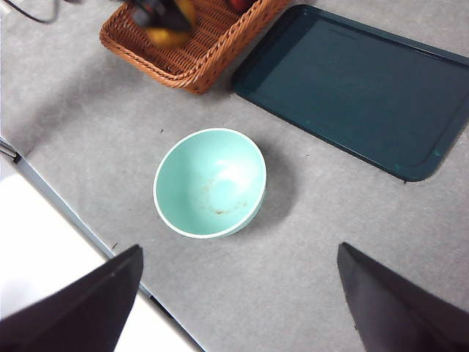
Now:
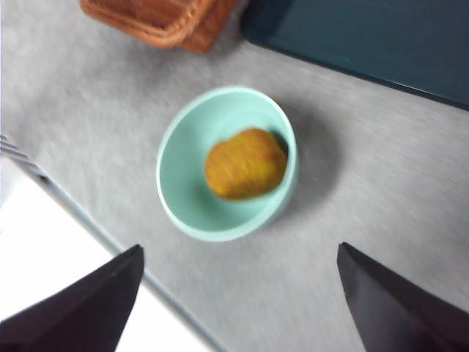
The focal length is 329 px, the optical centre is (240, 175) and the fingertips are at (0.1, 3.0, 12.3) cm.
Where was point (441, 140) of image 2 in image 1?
[364, 188]
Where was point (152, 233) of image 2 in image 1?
[134, 232]
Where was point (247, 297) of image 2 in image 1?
[209, 288]
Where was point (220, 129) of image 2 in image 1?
[209, 157]
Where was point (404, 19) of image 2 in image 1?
[351, 100]
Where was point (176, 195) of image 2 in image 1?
[165, 202]
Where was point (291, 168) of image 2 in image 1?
[260, 193]
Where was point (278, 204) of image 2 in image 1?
[245, 218]
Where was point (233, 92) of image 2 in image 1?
[224, 131]
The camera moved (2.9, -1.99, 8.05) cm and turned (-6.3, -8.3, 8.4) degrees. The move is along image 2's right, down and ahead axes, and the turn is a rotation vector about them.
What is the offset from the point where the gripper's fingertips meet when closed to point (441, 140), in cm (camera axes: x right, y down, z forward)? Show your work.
Same point in image 1: (364, 188)
Lens distortion: small, but the point shifts too little to triangulate reliably
Depth ≈ 24.3 cm
Right of the camera ≈ 14.7 cm
Down from the camera ≈ -2.5 cm
From the fingertips = (right, down, depth) - fingertips = (14.7, -2.5, 24.3) - (0.1, 3.0, 12.3) = (14.6, -5.5, 12.0) cm
Is that point where the fingertips would close? no
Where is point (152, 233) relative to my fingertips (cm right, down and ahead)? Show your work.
Same point in image 1: (134, 232)
Lens distortion: small
With the camera's turn undone = (134, 232) rotated by (6.3, 8.3, -8.4) degrees = (192, 205)
Disparity in x = 192 - 152 = 40 px
Pixels from centre = 192 - 240 = -48 px
Depth = (focal length × move right - pixels from centre × move ahead) / disparity = (329 × 2.9 - (-48) × 8.05) / 40 = (954.1 - (-386.4)) / 40 = 1340.5 / 40 = 33.5 cm
Right of the camera = (x - centre x) × depth / focal length = (152 - 240) × 33.5 / 329 = -9.0 cm
Down from the camera = (y - centre y) × depth / focal length = (233 - 175) × 33.5 / 329 = 5.9 cm
From the fingertips = (right, down, depth) - fingertips = (-9.0, 5.9, 33.5) - (0.1, 3.0, 12.3) = (-9.1, 2.9, 21.2) cm
Is that point where the fingertips would close? no
